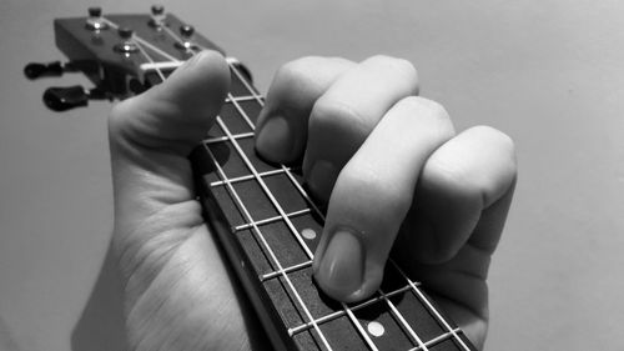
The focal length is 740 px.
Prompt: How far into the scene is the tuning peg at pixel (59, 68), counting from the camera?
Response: 34.3 cm.

